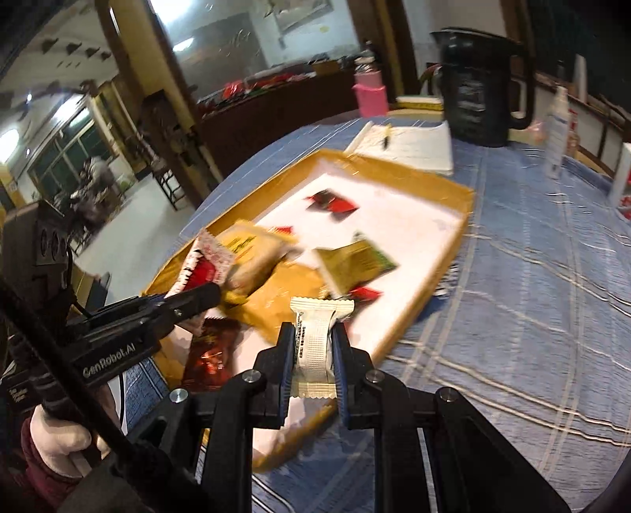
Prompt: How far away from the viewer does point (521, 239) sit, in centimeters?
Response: approximately 19.3 cm

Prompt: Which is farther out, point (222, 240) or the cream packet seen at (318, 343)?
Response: point (222, 240)

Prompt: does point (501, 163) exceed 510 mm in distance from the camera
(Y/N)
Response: N

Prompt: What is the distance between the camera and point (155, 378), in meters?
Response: approximately 0.193 m

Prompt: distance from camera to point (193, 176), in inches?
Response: approximately 48.1 in

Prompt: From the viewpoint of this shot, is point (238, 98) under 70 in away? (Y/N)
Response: Y

